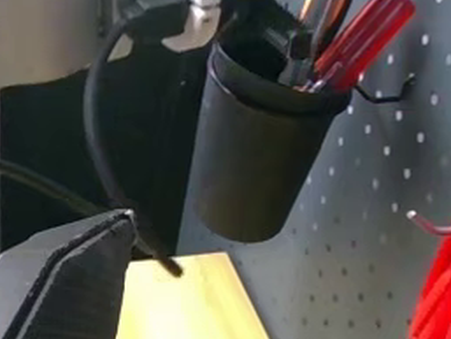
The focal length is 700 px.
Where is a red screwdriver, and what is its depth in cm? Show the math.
Pixel: (360, 37)
Edges: (344, 27), (377, 56)
Size in the image = √((377 - 344)² + (56 - 27)²) = 44 px
Physical size ≈ 2.3 cm
Distance from the camera = focal length × physical size / size in the image = 700 × 2.3 / 44 = 36.6 cm
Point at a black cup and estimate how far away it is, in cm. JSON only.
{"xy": [257, 151], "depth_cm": 37.7}
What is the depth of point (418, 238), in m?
0.382
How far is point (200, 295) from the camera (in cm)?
61.3
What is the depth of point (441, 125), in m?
0.357
